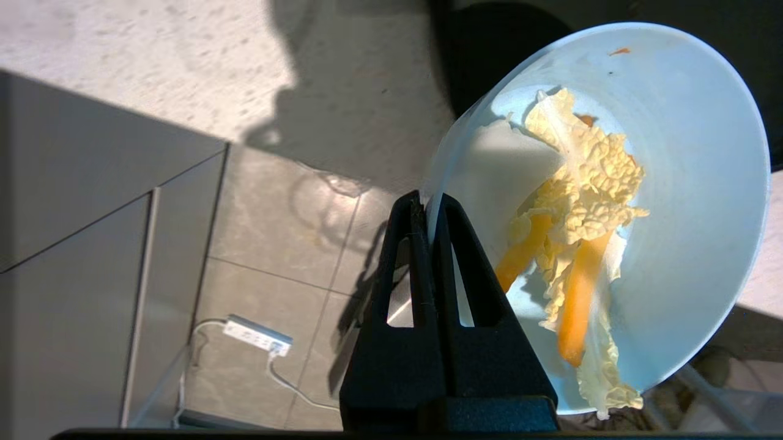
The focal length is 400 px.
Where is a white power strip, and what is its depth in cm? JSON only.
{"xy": [240, 329], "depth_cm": 125.9}
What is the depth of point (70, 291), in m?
0.506
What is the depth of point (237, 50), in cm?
21.8
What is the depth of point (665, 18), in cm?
23.1
